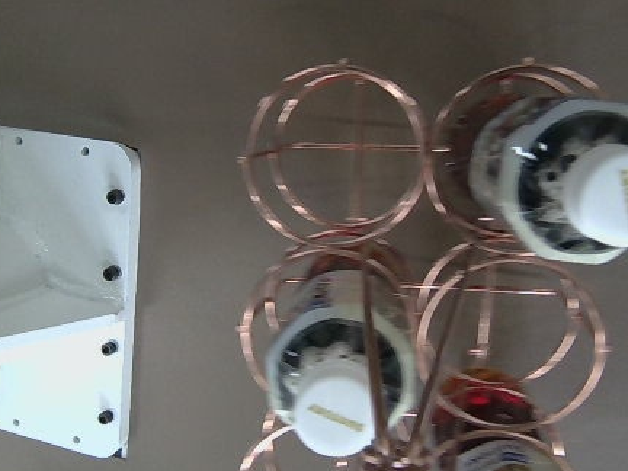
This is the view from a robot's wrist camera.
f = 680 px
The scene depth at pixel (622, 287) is 0.439 meters.
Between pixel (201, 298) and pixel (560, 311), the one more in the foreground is pixel (560, 311).
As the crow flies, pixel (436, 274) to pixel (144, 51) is 0.269 meters.
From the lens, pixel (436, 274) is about 0.465 meters away.
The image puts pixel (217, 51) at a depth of 0.488 meters.
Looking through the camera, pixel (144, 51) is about 0.504 meters away.
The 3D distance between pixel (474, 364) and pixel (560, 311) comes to 0.069 meters.
